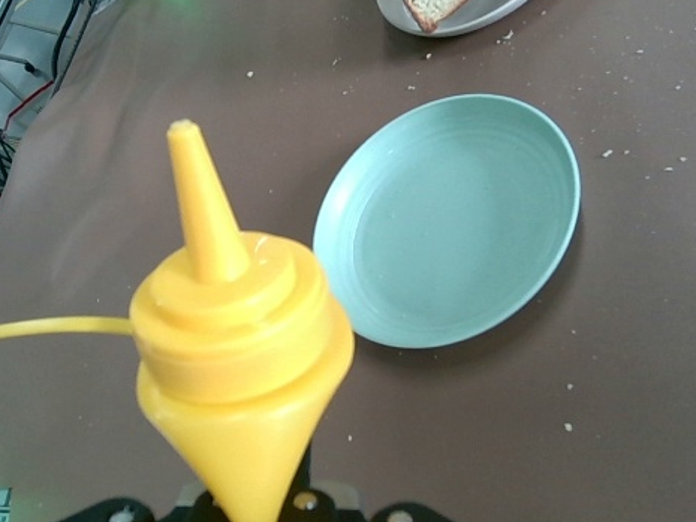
[request] Which one's nearer, the spot at (x=520, y=262) or the spot at (x=166, y=8)?
Options: the spot at (x=520, y=262) | the spot at (x=166, y=8)
[reply] the spot at (x=520, y=262)
[request] how far is it the spot at (x=520, y=262) to the spot at (x=202, y=6)
Options: 2.064 m | 0.366 m | 0.652 m | 1.160 m
[reply] 0.652 m
[request] Range to the spot at (x=386, y=283)?
Options: 0.428 m | 0.286 m
[reply] 0.428 m
